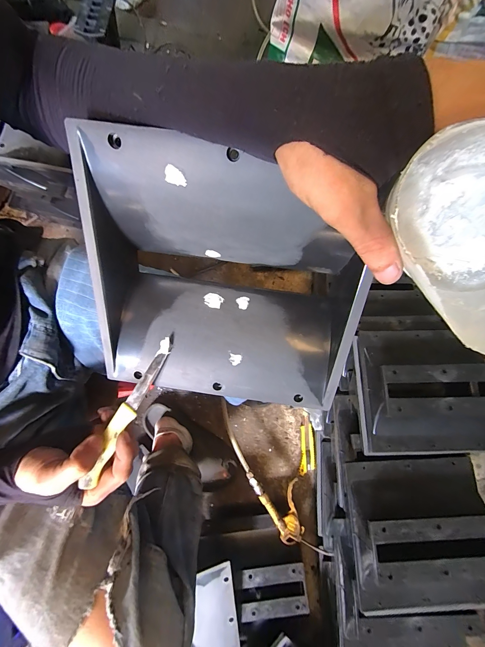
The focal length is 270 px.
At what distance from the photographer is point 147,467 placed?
0.49 meters

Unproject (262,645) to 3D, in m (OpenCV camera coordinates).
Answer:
(0.041, 0.663, 0.552)

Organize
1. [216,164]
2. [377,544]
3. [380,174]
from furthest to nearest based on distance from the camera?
[377,544] → [216,164] → [380,174]

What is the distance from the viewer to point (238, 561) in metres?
0.56

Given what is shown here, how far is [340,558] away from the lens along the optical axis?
53.5 cm

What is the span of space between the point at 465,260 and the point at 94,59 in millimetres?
299

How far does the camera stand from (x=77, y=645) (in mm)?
253

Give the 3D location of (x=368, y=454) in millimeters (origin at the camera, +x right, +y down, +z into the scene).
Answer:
(239, 249, 509)

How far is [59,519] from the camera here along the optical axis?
0.28 meters

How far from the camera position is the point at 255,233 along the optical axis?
0.758ft

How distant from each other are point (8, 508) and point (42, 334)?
0.600ft

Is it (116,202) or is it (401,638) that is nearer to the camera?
(116,202)

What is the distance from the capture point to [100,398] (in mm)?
454

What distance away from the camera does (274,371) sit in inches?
10.77

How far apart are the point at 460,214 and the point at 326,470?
0.63 metres

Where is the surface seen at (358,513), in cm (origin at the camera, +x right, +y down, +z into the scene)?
(20.0, 32.7, 46.1)

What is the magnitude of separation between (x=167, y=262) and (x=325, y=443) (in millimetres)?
585

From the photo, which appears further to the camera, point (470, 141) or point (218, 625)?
point (218, 625)

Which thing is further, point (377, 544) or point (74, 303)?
point (377, 544)

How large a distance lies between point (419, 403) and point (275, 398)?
340 mm

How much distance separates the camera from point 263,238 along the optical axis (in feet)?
0.77

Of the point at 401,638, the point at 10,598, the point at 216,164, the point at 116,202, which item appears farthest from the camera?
the point at 401,638

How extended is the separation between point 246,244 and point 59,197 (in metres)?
0.61
